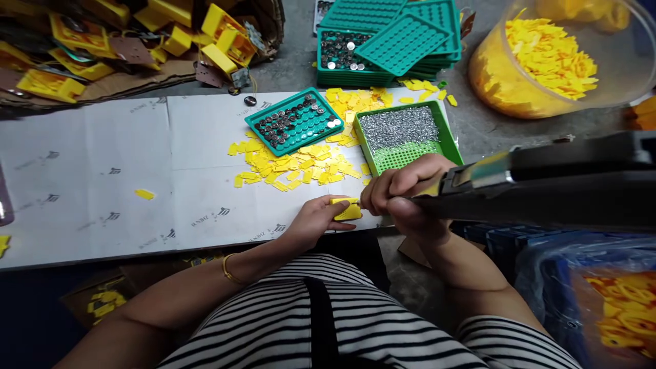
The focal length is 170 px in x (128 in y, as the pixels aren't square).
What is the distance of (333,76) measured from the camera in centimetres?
28.6

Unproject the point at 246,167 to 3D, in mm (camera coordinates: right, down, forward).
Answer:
(-147, -38, 284)

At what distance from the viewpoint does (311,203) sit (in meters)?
0.243

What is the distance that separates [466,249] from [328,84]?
401mm

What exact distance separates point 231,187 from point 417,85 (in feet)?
1.381

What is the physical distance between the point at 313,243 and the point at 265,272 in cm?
7.8

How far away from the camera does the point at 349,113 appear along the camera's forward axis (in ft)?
0.963

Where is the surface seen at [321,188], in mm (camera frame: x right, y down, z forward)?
(-18, 9, 287)

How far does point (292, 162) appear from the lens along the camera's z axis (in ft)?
0.925

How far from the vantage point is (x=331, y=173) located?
0.284 meters

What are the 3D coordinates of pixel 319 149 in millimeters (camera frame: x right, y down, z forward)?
(-22, -80, 286)

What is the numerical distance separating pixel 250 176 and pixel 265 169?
0.030 meters

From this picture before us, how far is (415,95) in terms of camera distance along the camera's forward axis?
1.028 feet

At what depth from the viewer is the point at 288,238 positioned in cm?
20.5

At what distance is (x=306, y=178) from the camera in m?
0.286

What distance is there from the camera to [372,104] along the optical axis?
0.301 m
